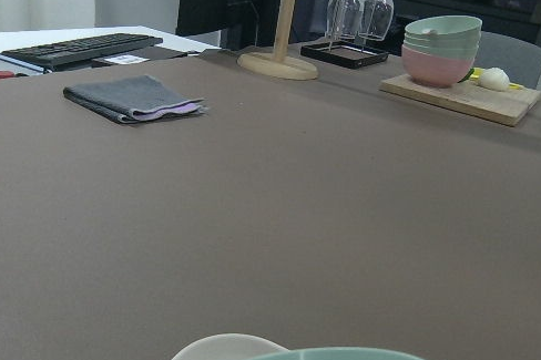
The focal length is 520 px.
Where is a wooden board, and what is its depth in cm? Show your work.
Location: (506, 108)
Edge pixels: (380, 88), (528, 108)
Apparent size = √((528 − 380)² + (108 − 88)²) = 149 px
Physical size ≈ 26.0 cm
Distance = focal length × physical size / apparent size = 520 × 26.0 / 149 = 90.7 cm
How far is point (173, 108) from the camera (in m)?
0.611
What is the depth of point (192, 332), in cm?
28.4
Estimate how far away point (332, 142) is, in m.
0.618
